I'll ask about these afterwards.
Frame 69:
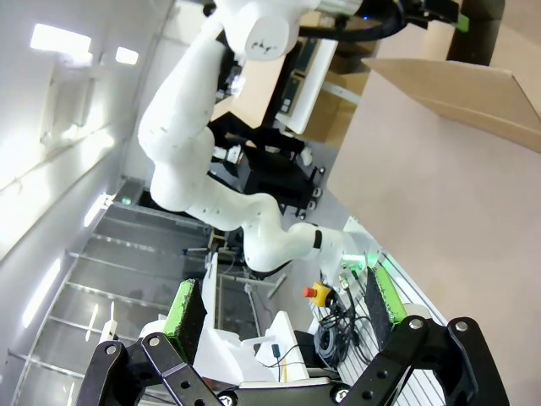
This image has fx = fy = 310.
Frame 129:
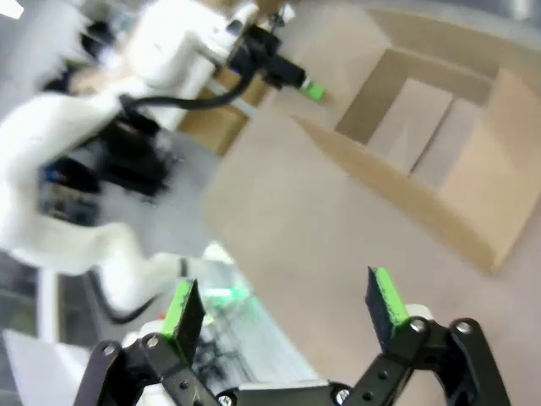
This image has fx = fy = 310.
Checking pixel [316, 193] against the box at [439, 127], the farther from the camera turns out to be pixel [316, 193].
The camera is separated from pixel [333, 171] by 63.8 centimetres.
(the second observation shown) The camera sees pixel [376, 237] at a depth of 53.9 centimetres.
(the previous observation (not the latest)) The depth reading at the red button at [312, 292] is 105.2 centimetres.
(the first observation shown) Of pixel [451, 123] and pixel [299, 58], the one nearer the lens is pixel [451, 123].
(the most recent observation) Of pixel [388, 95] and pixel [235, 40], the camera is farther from pixel [388, 95].
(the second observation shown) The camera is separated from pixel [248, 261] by 71.3 centimetres.
